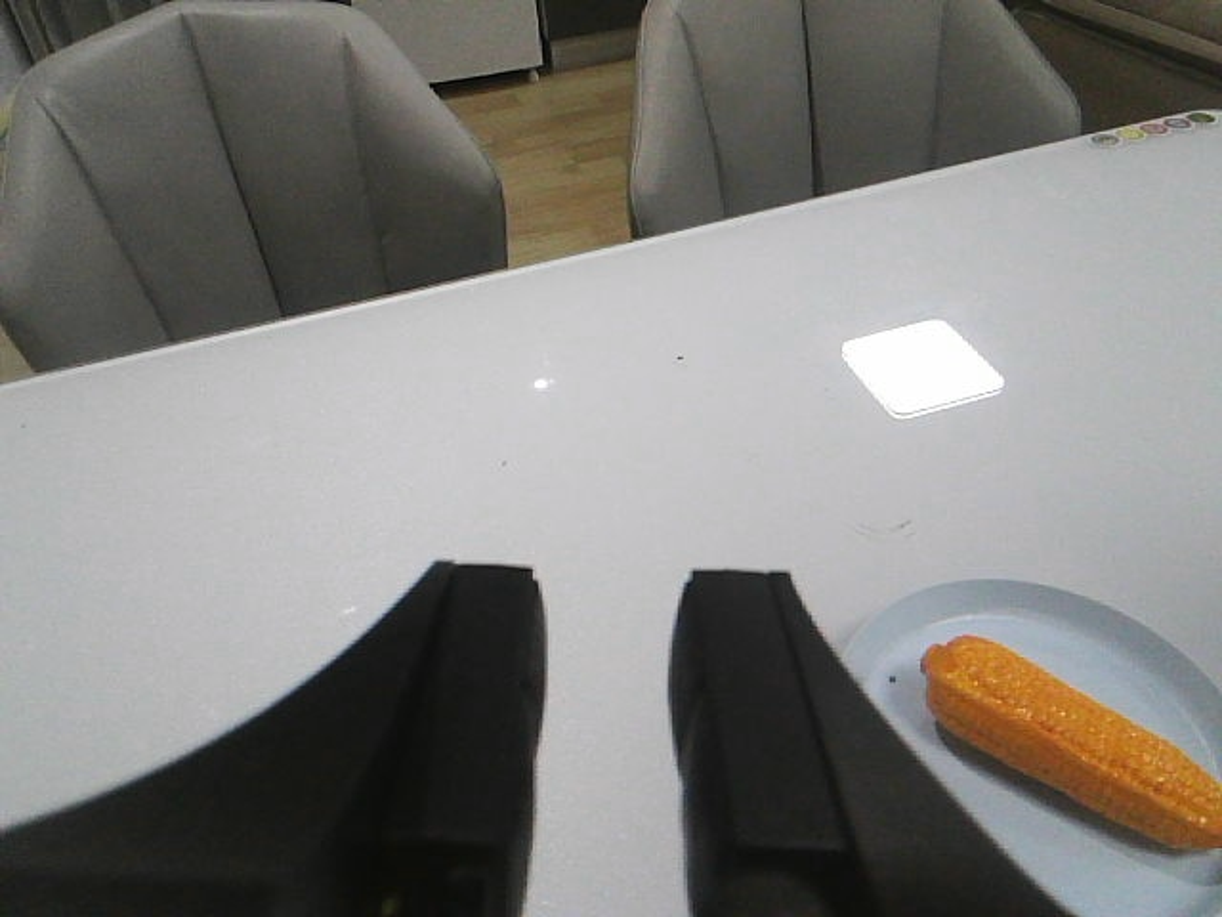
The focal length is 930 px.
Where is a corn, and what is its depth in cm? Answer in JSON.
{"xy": [990, 696], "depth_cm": 42.4}
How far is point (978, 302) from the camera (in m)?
0.740
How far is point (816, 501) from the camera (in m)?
0.584
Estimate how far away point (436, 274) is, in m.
1.013
